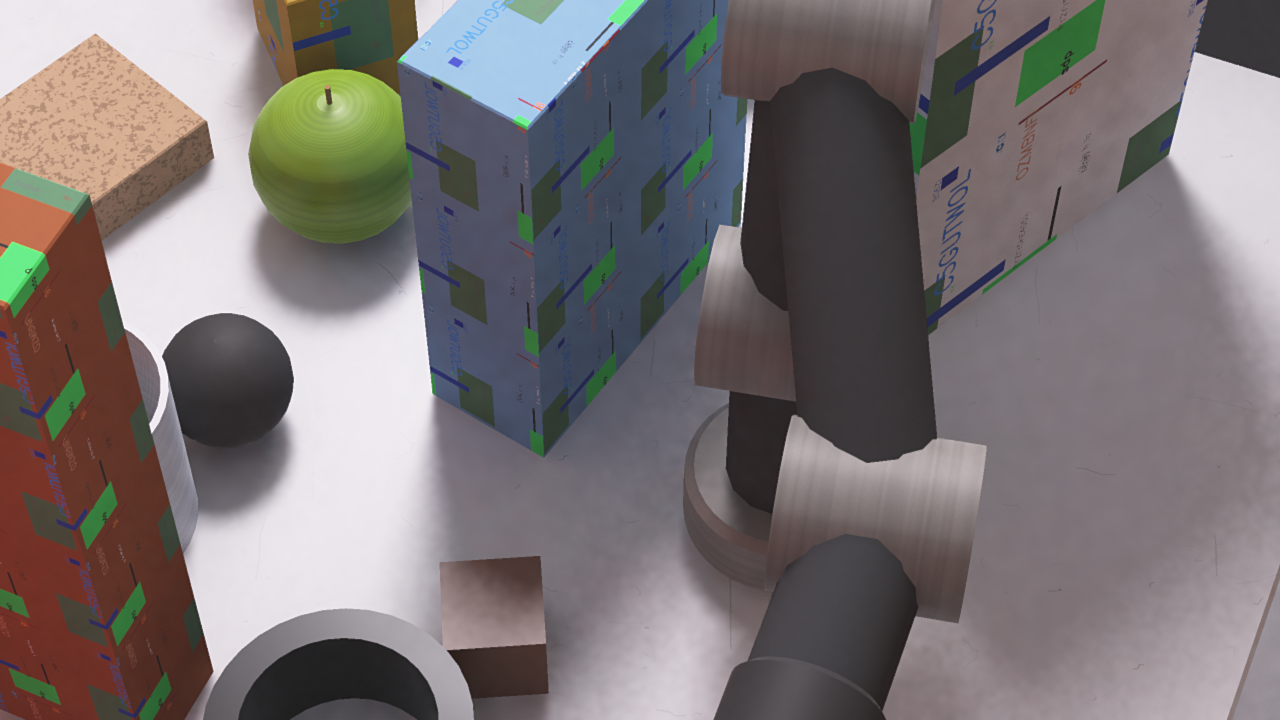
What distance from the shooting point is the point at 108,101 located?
3.965 feet

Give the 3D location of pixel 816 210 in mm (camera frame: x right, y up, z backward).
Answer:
(60, 51, -903)

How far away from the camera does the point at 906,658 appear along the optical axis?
3.512 feet

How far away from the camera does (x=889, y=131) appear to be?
0.905 meters

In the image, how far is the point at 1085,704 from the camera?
105.8 centimetres

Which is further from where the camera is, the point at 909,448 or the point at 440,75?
the point at 440,75

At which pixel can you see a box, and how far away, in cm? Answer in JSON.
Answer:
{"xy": [562, 192], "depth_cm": 100.9}

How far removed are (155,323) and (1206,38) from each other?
0.699 m

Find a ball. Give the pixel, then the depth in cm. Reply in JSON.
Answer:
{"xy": [228, 379], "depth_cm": 108.8}

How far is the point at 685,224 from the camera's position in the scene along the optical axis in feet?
3.740

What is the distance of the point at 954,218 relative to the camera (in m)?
1.105

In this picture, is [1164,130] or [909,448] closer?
[909,448]

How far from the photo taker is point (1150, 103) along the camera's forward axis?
46.13 inches

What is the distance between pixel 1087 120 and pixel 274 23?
37.0cm

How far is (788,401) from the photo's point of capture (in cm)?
100.4

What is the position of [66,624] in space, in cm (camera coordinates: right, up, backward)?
(-20.7, -9.6, -96.1)

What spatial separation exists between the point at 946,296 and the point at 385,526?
0.858 ft

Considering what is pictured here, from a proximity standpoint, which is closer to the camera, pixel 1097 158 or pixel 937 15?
pixel 937 15

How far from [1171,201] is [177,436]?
0.464 metres
